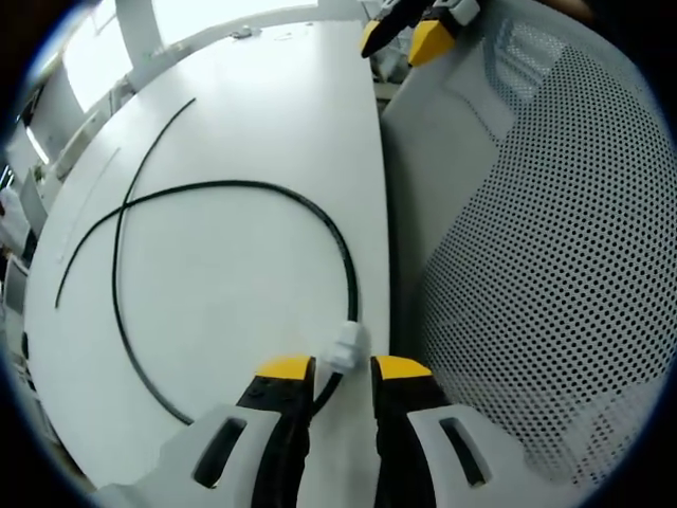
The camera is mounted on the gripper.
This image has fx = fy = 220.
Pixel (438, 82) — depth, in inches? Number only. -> 6.2
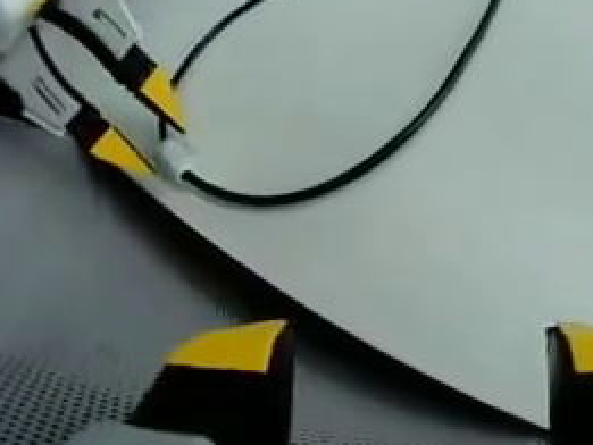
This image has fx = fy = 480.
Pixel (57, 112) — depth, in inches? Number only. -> 10.5
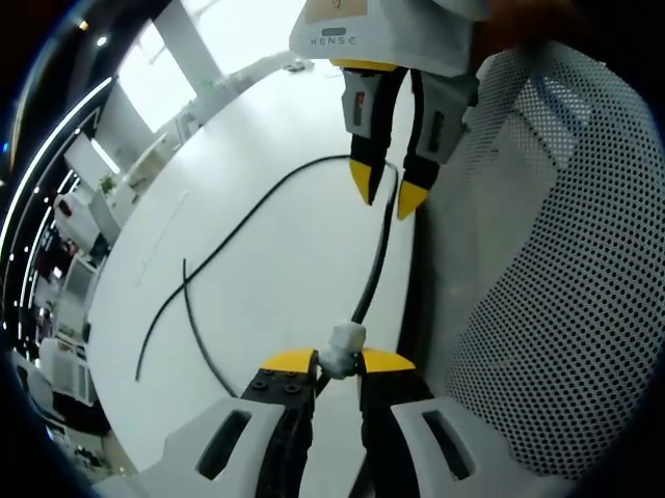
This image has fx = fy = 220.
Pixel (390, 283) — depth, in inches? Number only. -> 8.6
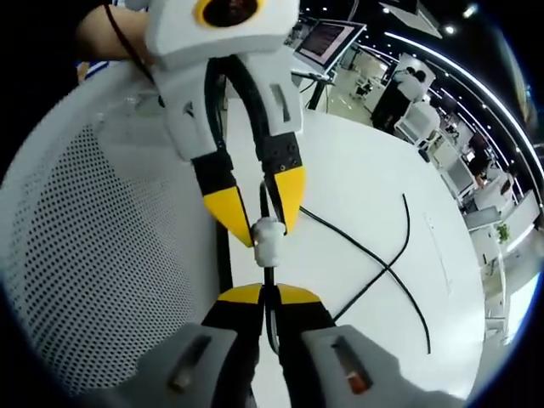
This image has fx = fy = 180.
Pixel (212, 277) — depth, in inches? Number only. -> 8.8
